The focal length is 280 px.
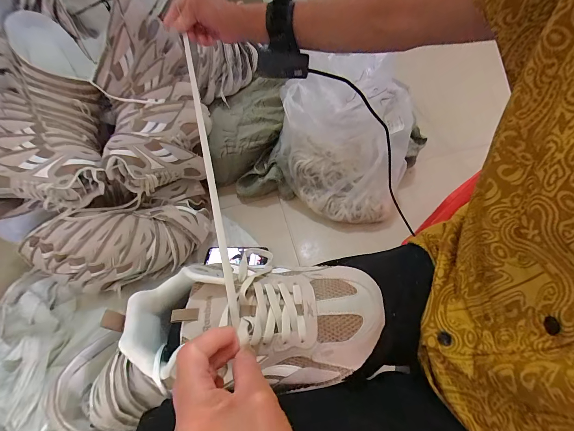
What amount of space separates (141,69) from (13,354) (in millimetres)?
700

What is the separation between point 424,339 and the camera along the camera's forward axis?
0.937 ft

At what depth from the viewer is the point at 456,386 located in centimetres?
26.1

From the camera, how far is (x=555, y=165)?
0.593ft

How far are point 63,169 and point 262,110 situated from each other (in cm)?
54.2

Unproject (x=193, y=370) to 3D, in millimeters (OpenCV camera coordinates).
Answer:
(-59, 98, 176)

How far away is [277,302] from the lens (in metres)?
0.269

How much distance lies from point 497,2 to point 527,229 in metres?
0.179

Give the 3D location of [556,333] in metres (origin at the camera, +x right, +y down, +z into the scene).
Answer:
(0.184, 0.080, 0.190)

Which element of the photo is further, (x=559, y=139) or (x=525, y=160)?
(x=525, y=160)

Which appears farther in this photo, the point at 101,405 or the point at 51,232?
the point at 51,232

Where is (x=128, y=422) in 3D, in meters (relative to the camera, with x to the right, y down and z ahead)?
(-0.270, 0.353, 0.475)

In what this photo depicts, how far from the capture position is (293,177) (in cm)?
81.9

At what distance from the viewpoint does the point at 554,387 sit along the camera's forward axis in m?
0.168

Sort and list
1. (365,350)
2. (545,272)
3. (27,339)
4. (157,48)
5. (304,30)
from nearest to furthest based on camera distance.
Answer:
1. (545,272)
2. (365,350)
3. (304,30)
4. (27,339)
5. (157,48)

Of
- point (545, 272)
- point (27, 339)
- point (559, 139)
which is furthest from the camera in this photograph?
point (27, 339)

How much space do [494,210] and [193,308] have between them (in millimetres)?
283

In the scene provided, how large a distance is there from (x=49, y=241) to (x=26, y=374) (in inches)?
10.78

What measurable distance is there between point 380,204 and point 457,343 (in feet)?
1.711

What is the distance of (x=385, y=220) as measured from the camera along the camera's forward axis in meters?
0.783

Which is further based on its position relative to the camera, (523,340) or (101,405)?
(101,405)

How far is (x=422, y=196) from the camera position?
103.8 cm

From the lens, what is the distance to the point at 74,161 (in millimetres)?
603
